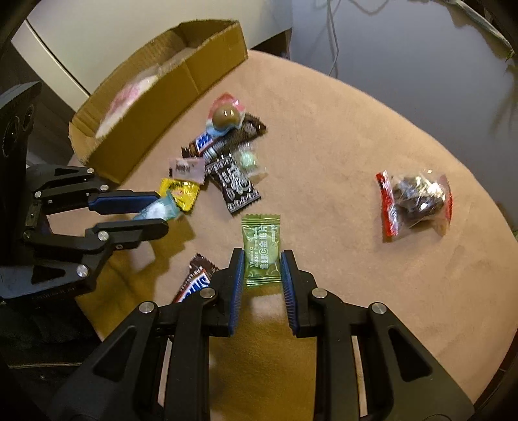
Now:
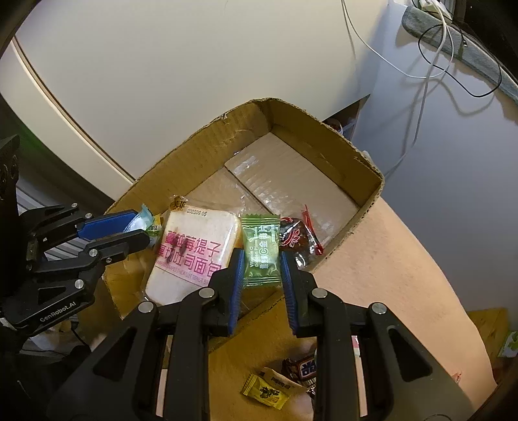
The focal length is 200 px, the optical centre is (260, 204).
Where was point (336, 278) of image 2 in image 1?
[228, 89]
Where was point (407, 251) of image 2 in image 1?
[295, 66]
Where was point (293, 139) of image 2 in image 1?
[199, 42]
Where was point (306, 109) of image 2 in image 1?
hidden
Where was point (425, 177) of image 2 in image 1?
[364, 81]
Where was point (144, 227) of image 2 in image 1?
moved
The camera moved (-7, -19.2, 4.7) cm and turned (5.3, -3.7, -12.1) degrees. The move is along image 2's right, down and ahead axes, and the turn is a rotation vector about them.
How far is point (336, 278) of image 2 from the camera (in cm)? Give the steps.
Match in image 1: (228, 89)
Lens distortion: too large to triangulate
Depth by eye ≈ 17.5 cm
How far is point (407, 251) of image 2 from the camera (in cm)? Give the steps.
Match in image 1: (295, 66)
Lens distortion: too large to triangulate
Depth by eye ≈ 17.1 cm
